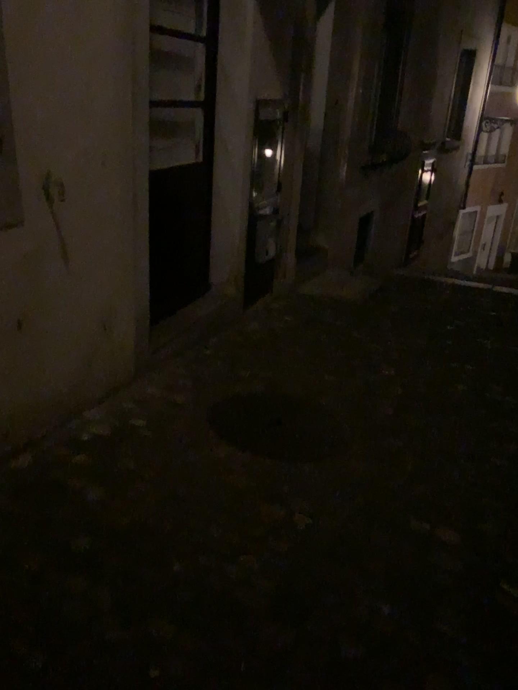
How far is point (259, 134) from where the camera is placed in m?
4.14

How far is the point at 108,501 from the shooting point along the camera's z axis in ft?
6.68

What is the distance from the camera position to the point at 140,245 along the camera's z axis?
2844mm

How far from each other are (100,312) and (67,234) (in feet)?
1.50

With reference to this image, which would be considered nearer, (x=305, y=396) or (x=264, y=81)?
(x=305, y=396)

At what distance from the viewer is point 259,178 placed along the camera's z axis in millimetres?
4301

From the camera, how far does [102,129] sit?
93.0 inches

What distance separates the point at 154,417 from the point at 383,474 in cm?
107

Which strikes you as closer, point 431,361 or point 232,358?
point 232,358

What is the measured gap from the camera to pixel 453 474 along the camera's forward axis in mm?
2500

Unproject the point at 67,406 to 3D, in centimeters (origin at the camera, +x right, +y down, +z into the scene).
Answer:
(-84, 31, 253)

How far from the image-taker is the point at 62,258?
227 cm

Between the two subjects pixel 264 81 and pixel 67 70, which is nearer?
pixel 67 70

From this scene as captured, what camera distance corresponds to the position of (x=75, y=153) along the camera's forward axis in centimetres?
223

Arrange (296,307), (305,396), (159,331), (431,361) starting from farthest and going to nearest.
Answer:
1. (296,307)
2. (431,361)
3. (159,331)
4. (305,396)

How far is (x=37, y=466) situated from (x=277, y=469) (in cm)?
95

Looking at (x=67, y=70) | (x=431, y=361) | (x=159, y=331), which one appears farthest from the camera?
(x=431, y=361)

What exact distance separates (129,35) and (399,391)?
2311 mm

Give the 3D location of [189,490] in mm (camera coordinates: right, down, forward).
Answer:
(-262, 581, 2162)

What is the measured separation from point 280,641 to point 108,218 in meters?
1.82

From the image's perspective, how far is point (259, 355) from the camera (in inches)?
143

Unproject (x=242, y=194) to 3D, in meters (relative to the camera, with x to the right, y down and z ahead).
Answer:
(-0.10, -0.97, 3.84)

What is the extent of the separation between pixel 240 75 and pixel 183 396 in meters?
2.12
